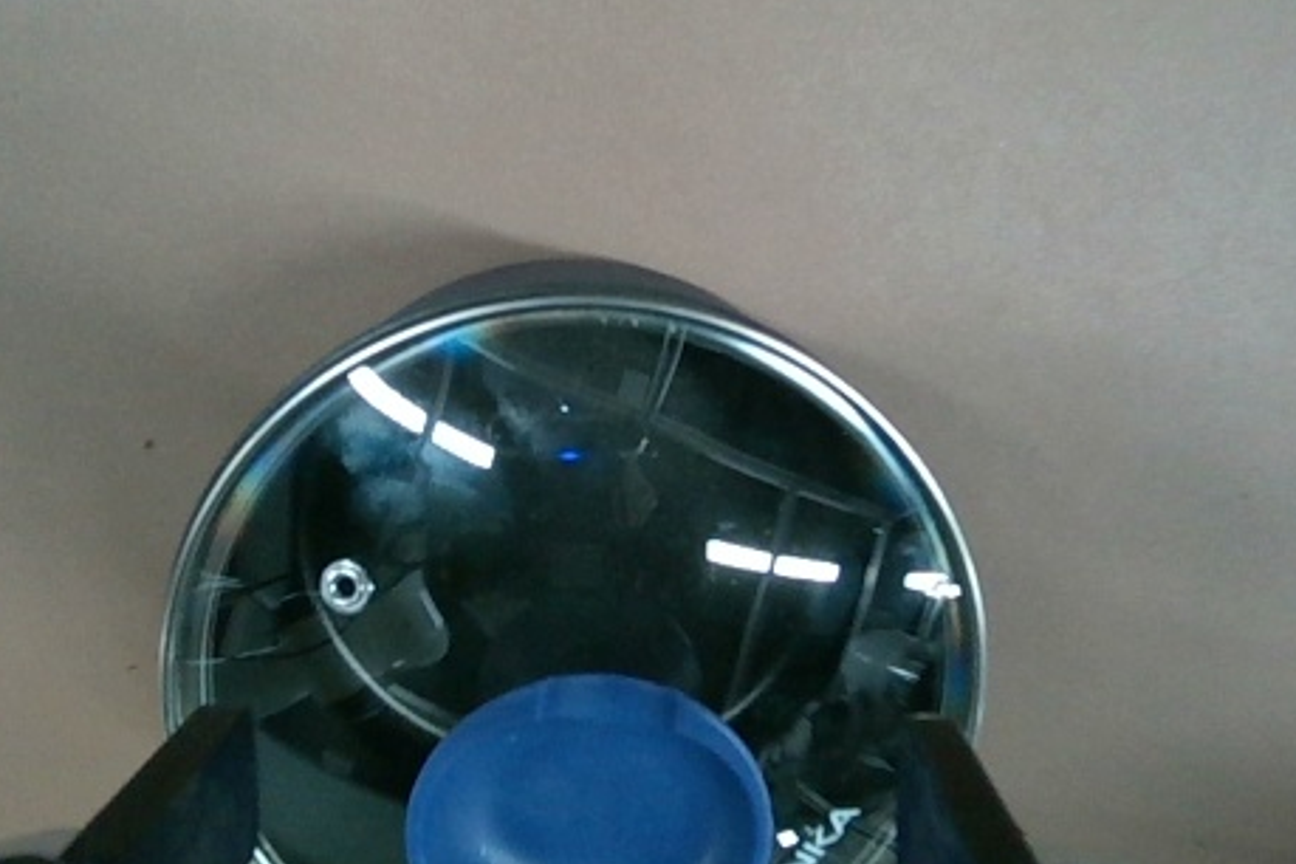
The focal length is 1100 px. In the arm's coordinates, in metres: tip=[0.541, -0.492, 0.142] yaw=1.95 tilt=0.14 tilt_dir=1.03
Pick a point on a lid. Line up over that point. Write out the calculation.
Lid: pixel (566, 472)
Going straight down, the gripper lands at: (576, 728)
Gap right in the picture ≈ -0.001 m
Gap up in the picture ≈ 0.030 m
Picture right, in the arm's axes = (cos(yaw), sin(yaw)) = (cos(1.95), sin(1.95)) = (-0.370, 0.929)
Picture up, in the arm's axes = (-sin(yaw), cos(yaw)) = (-0.929, -0.370)
Move = gap right × picture right + gap up × picture up = -0.001 × (-0.370, 0.929) + 0.030 × (-0.929, -0.370) = (-0.028, -0.012) m
New position = tip + move = (0.541, -0.492) + (-0.028, -0.012) = (0.513, -0.504) m
Length of the move = √((-0.028)² + (-0.012)²) = 0.030 m
Lined up before moving (within 0.02 m)? 0.030 ≥ 0.02, so no
